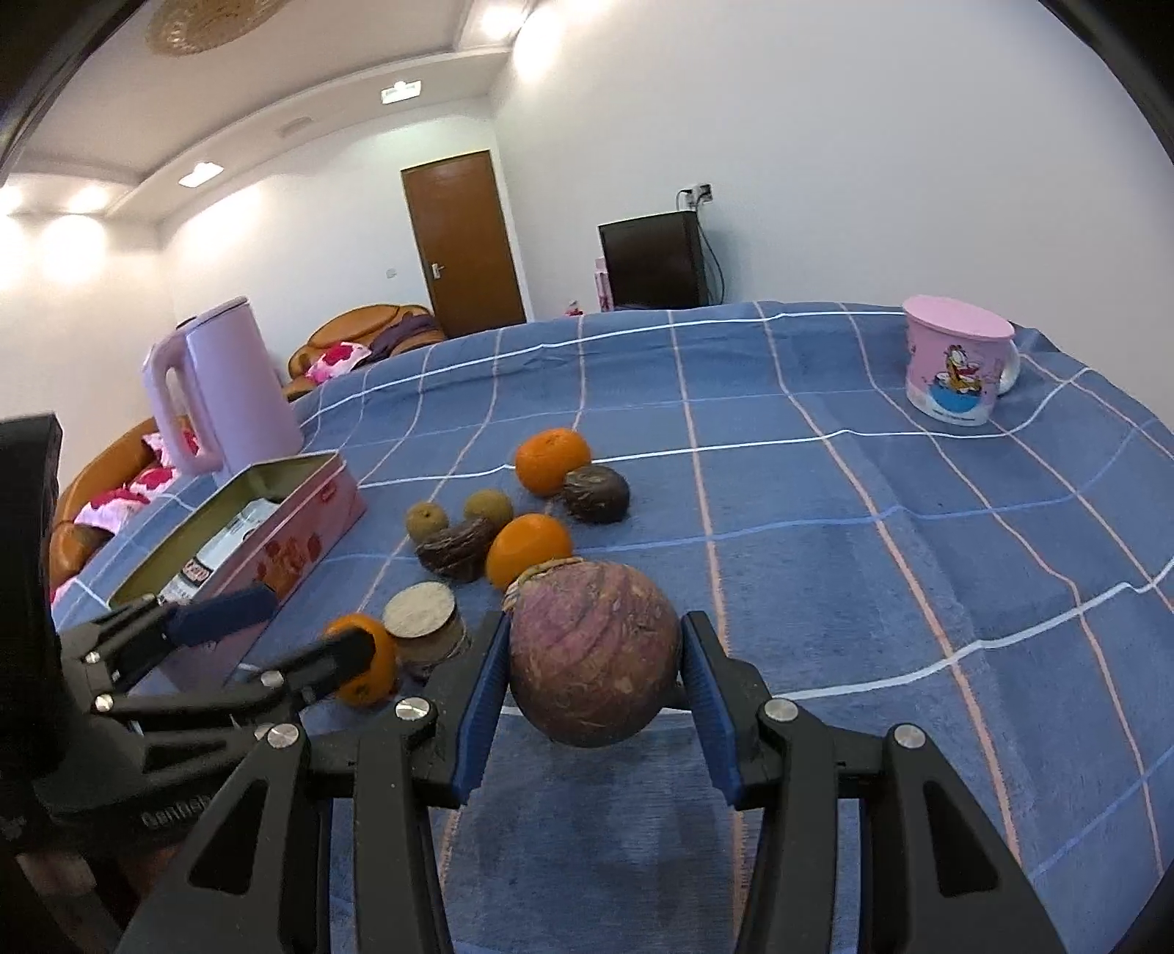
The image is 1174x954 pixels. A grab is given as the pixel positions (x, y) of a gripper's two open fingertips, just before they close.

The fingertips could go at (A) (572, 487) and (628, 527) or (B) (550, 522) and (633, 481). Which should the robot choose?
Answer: B

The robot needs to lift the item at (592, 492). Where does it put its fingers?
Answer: [[546, 514], [648, 494]]

